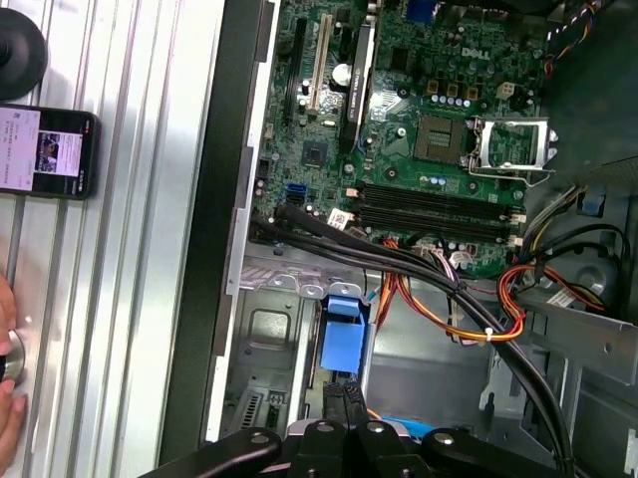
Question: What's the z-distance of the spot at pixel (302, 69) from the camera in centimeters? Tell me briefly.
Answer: Roughly 34.8 cm from the viewpoint.

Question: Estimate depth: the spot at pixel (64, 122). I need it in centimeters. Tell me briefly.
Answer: Depth: 34.9 cm.

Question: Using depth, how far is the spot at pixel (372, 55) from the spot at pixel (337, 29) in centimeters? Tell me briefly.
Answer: Around 8.4 cm, point to point.

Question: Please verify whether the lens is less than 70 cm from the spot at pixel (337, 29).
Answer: Yes.

